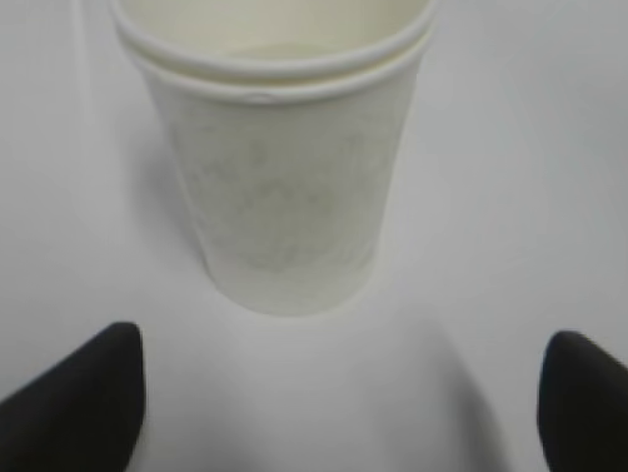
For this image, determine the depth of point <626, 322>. 17.5 cm
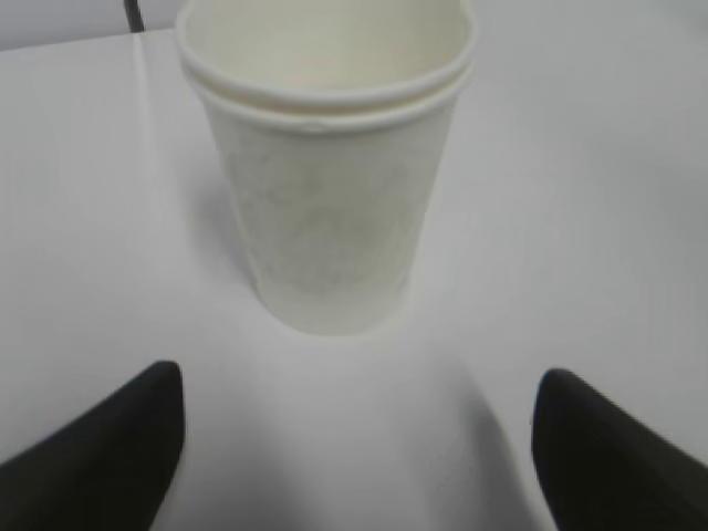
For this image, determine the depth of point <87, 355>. 15.4 cm
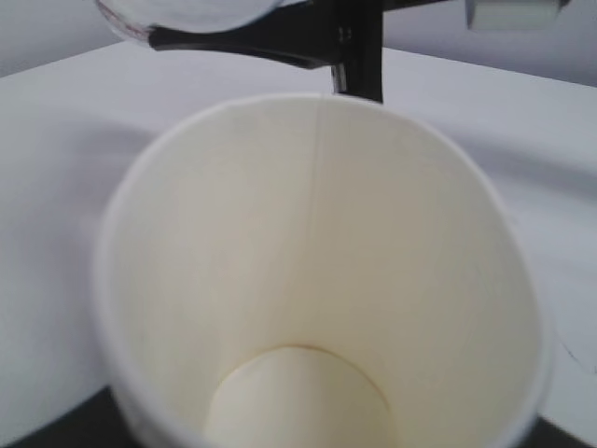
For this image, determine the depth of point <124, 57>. 51.7 cm
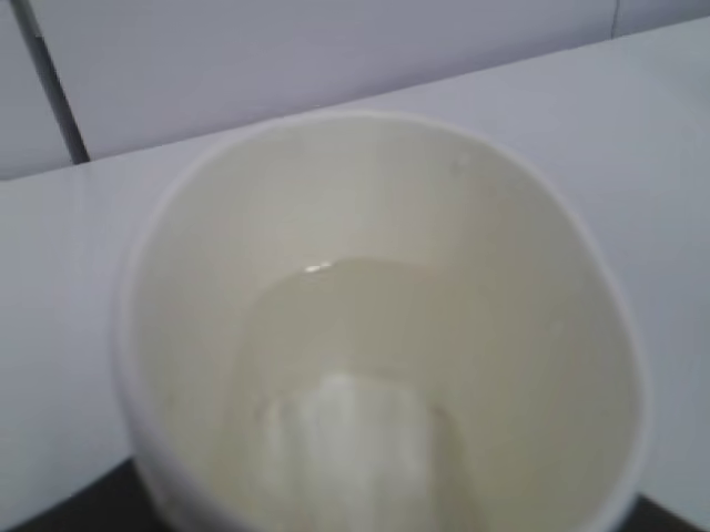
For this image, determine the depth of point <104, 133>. 30.6 cm
